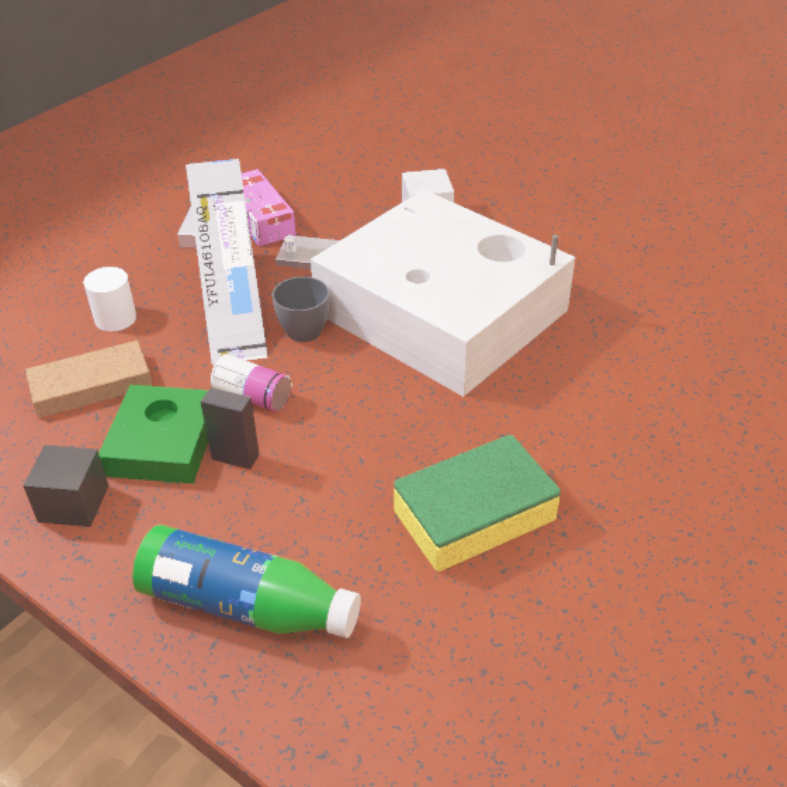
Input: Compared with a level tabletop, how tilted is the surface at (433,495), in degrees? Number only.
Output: 0
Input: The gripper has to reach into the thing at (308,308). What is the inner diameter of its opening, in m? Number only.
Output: 0.05
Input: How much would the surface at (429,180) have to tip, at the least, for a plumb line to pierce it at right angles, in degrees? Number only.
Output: 0
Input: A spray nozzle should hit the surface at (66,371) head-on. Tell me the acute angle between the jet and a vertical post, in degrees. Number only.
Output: 0
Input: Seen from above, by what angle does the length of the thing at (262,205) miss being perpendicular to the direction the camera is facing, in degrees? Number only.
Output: 62
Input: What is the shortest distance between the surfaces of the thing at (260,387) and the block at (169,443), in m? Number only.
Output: 0.01
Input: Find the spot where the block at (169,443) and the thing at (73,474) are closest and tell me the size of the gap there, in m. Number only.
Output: 0.01
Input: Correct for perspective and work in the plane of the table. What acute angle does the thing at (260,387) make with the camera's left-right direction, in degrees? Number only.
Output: 27
